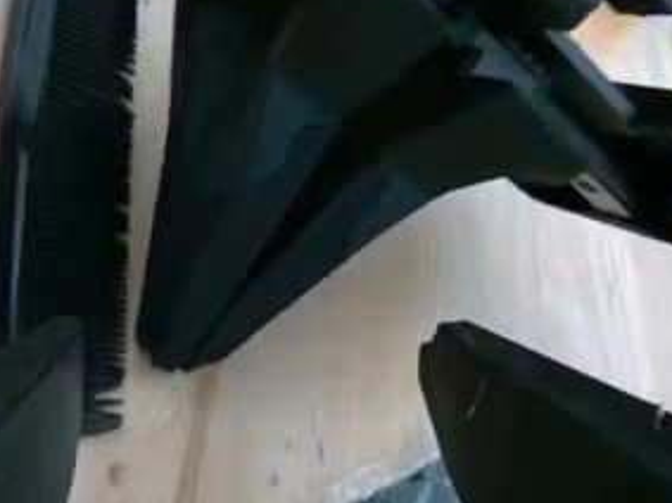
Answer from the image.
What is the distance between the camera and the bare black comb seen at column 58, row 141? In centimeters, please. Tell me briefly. Looks like 14.4 centimetres.
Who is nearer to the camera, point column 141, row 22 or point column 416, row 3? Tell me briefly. Point column 416, row 3, I think.
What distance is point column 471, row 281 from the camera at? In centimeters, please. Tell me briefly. The camera is 21.6 centimetres from point column 471, row 281.
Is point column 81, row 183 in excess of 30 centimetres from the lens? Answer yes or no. no
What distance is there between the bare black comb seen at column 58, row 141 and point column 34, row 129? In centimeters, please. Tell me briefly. I'd say 0.5 centimetres.
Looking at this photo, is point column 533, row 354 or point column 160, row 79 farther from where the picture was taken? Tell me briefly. Farther: point column 160, row 79
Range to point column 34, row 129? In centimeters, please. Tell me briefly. Point column 34, row 129 sits about 14.1 centimetres away.
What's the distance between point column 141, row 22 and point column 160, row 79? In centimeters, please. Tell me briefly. Around 1.6 centimetres, point to point.
